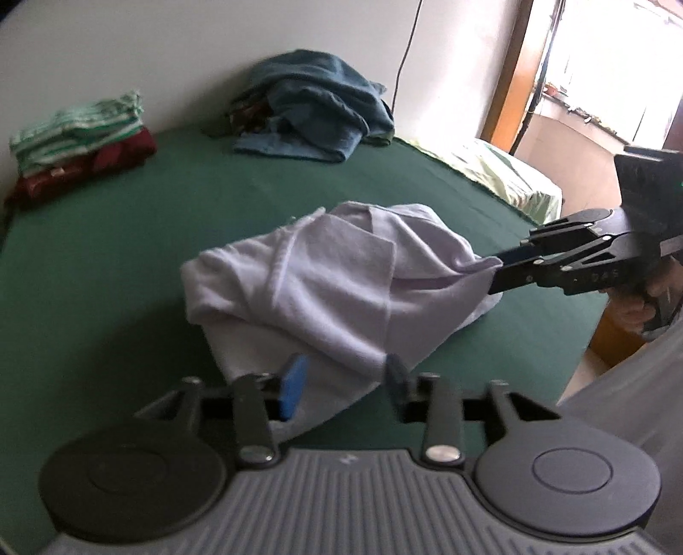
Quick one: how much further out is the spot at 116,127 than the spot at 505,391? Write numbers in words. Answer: twenty-seven centimetres
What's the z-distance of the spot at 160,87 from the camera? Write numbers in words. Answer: forty-eight centimetres
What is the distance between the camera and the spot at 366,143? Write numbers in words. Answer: fifty-nine centimetres
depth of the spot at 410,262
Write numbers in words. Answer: twenty centimetres
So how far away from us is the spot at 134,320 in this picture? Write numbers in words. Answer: twenty-three centimetres
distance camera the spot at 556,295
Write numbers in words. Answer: thirty-four centimetres
